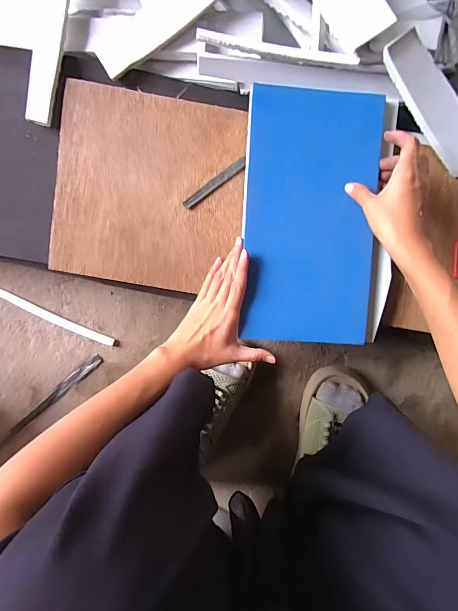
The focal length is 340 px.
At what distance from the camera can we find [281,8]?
402 mm

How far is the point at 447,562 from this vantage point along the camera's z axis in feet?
0.584

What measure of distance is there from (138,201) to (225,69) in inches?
7.00

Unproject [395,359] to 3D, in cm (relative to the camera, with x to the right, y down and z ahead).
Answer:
(25.8, 8.3, 51.4)

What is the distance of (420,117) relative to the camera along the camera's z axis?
1.282ft

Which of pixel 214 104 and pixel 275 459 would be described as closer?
pixel 214 104

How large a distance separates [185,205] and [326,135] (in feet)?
0.595

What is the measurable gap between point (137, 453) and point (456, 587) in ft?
0.637

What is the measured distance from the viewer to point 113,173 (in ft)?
1.407

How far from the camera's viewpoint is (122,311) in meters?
0.532

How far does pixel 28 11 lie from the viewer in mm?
428

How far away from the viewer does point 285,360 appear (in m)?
0.523

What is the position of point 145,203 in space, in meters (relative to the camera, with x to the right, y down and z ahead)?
(-0.102, -0.124, 0.431)

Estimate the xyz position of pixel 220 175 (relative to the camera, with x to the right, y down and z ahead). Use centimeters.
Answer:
(-0.9, -15.8, 42.6)

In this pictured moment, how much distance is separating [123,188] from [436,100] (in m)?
0.371

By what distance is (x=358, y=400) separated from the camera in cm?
48.2

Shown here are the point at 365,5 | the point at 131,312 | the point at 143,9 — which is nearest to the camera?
the point at 365,5

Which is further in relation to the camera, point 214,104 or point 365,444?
point 214,104

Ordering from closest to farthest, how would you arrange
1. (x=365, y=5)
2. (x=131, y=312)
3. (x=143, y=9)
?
(x=365, y=5), (x=143, y=9), (x=131, y=312)

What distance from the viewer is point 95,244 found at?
43.4 cm

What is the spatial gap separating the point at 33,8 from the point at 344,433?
625mm

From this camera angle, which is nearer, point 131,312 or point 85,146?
point 85,146

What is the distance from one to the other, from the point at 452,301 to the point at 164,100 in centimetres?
38.7
